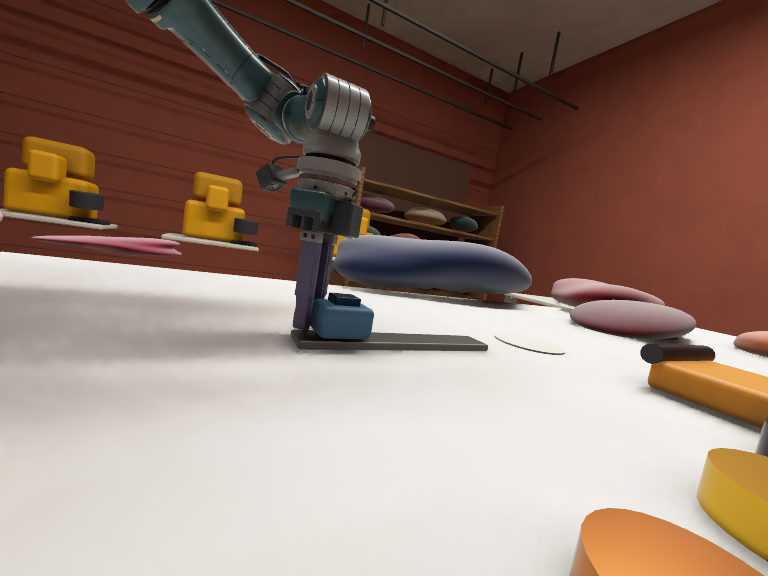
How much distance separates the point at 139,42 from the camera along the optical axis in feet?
12.889

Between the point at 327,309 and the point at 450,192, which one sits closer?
the point at 327,309

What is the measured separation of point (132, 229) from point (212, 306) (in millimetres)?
4744

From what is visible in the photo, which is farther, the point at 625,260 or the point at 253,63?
the point at 625,260

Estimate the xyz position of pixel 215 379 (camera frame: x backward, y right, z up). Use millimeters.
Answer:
(-254, -125, -68)

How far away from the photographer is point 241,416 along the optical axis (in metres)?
0.210

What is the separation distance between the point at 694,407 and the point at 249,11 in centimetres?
575.7

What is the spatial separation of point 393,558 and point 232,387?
16.4 centimetres

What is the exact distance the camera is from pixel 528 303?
552.2cm

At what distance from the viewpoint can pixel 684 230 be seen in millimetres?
3790

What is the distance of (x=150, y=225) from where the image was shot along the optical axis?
14.007 feet

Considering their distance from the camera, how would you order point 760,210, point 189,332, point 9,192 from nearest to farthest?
point 189,332
point 9,192
point 760,210

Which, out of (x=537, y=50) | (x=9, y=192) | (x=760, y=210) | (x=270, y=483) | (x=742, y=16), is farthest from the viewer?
(x=537, y=50)

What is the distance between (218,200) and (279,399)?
267.2cm

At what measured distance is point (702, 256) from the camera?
3631 mm

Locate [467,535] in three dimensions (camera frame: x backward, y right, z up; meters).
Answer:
(-0.147, 0.036, -0.106)

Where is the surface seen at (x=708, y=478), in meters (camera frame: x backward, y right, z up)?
(-0.193, 0.183, -0.107)

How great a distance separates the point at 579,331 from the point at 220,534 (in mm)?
845

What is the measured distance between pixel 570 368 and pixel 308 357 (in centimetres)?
34.2

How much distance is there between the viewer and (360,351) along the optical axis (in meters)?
0.378

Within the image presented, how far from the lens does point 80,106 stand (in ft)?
12.472

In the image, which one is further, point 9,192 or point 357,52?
point 357,52

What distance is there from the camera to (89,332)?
1.002 feet
